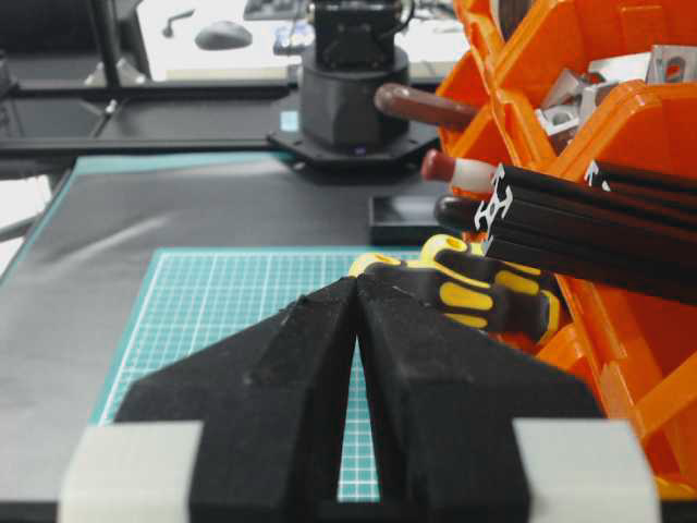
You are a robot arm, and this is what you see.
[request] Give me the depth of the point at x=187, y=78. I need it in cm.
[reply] 87.6 cm
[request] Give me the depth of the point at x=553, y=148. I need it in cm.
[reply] 28.4 cm
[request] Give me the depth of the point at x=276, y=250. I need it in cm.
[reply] 59.9 cm
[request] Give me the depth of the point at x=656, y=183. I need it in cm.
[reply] 20.5 cm
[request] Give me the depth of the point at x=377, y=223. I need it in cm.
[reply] 58.8 cm
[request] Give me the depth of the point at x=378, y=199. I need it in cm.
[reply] 61.9 cm
